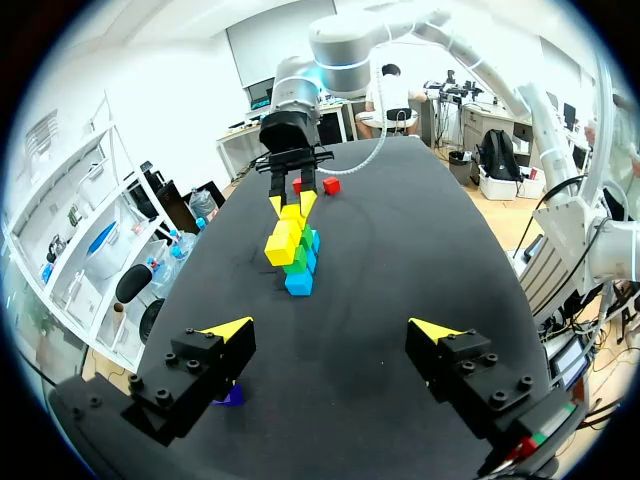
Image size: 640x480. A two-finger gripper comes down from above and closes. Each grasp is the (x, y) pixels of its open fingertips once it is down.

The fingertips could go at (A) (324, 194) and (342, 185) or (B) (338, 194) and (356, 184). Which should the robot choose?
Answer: A

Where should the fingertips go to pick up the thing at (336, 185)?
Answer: [[322, 191], [342, 187]]

